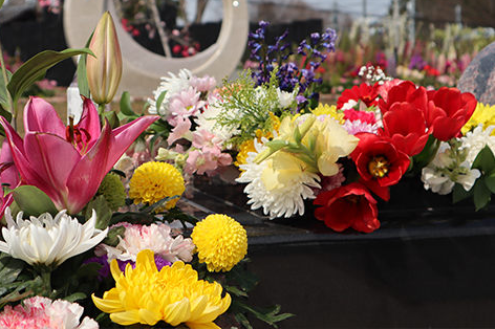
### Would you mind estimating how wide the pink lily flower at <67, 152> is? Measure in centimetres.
13 cm.

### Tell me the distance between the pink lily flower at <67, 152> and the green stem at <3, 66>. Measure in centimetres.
13 cm.

